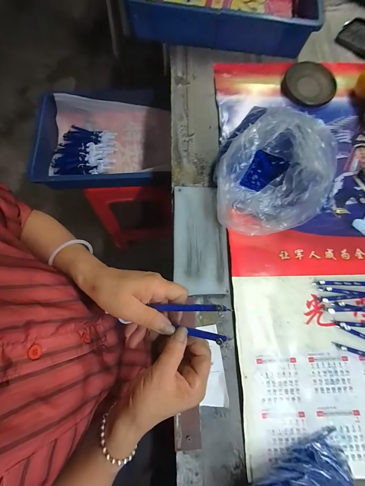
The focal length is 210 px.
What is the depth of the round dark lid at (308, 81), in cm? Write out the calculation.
Opposite edges: (280, 85), (336, 85)
True size ≈ 12.6 cm
Apparent size = 336 - 280 = 56 px
Distance from the camera = focal length · true size / apparent size = 210 · 12.6 / 56 = 47.2 cm
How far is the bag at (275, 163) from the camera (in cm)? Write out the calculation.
Opposite edges: (273, 106), (273, 233)
True size ≈ 21.1 cm
Apparent size = 233 - 106 = 127 px
Distance from the camera = focal length · true size / apparent size = 210 · 21.1 / 127 = 34.9 cm
